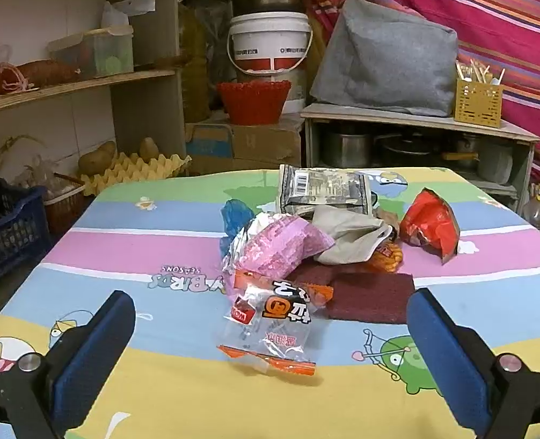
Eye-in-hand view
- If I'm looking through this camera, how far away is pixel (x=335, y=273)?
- 31.5 centimeters
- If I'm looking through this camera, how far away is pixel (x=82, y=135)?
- 85.9 centimeters
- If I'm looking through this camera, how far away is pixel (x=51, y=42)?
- 61.2 centimeters
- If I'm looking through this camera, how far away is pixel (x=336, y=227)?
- 33.4 centimeters
